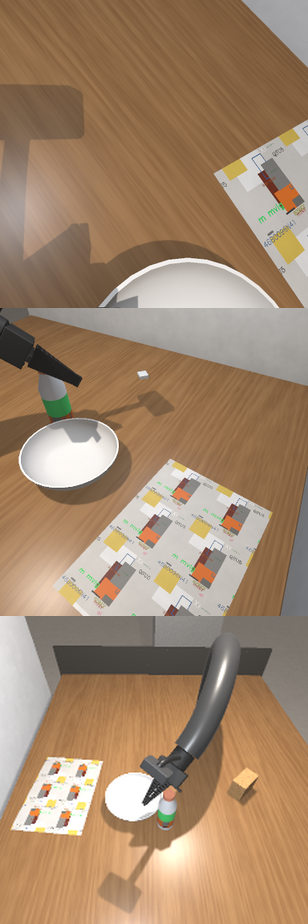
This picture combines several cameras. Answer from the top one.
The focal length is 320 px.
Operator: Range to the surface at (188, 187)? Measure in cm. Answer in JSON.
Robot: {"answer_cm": 32.1}
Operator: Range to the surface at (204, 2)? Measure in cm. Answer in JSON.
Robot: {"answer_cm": 45.7}
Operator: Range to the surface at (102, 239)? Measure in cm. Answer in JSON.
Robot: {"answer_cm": 27.2}
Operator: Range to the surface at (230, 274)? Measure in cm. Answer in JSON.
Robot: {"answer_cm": 25.0}
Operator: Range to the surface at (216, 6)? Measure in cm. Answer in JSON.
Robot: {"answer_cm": 46.1}
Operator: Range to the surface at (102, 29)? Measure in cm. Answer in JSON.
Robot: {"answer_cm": 37.5}
